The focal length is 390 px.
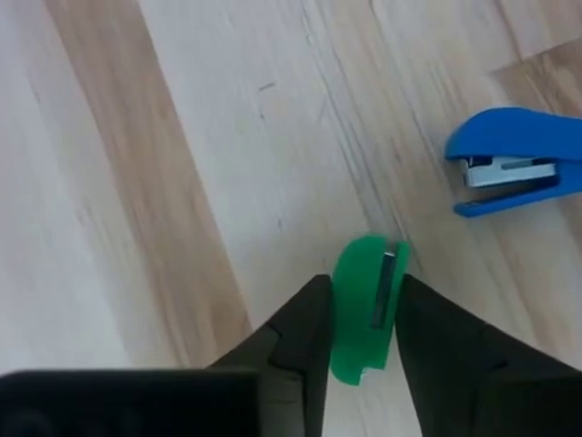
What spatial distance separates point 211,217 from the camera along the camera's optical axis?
12.3 cm

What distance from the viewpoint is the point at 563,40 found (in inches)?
3.92

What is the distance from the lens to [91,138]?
0.430 feet

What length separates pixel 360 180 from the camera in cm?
11.3

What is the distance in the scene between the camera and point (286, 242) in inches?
4.66

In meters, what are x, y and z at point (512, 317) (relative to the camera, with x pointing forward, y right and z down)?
(0.105, 0.063, 0.028)

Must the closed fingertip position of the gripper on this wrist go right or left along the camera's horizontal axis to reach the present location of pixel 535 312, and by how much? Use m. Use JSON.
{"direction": "right", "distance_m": 0.048}

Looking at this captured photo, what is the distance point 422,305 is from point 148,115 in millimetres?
99

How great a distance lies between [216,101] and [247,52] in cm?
1.7

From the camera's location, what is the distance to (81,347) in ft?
0.441

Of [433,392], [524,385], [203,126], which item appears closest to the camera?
[524,385]

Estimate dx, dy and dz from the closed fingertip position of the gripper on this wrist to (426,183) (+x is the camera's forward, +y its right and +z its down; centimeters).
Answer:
(0.1, 1.8, -3.0)

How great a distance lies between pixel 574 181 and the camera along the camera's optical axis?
86mm

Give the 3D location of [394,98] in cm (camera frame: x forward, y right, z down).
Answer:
(11.0, 3.0, -3.4)

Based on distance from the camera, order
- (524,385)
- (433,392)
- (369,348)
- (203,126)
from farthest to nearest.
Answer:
(203,126) → (369,348) → (433,392) → (524,385)

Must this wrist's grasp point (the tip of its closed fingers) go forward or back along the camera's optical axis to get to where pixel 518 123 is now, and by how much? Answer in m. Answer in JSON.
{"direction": "back", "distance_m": 0.020}

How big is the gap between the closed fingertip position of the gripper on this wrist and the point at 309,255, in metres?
0.020

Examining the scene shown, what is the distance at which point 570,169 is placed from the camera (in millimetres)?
86

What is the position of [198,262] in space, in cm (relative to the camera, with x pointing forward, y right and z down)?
(12.5, -2.8, 1.4)

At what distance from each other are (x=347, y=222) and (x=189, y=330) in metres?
0.060

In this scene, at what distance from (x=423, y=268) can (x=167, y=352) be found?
0.275 ft

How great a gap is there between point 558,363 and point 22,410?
0.069 metres

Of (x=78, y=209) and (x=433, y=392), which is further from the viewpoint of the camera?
(x=78, y=209)

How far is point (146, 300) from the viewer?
0.129 metres

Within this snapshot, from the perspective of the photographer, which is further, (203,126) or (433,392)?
(203,126)

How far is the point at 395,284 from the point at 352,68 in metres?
0.062
